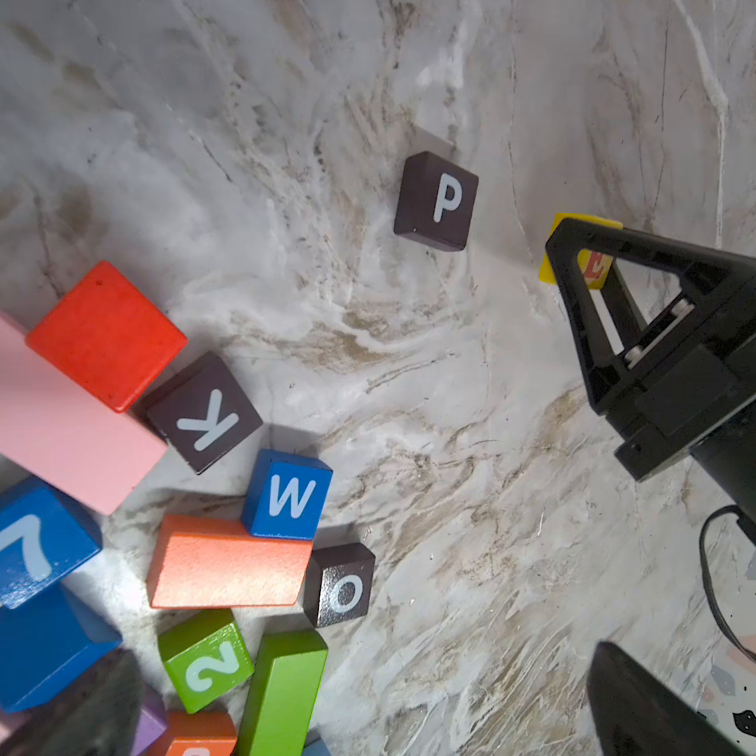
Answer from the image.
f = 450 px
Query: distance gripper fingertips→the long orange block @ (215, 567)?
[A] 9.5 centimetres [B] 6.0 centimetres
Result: [A]
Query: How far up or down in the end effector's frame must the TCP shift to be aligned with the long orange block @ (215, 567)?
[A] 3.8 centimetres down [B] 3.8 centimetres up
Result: [A]
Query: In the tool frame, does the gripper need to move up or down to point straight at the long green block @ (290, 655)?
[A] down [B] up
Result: [A]
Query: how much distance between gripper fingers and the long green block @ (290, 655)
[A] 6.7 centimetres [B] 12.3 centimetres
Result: [B]
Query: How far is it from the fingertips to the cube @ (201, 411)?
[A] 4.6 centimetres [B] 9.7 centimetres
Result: [B]
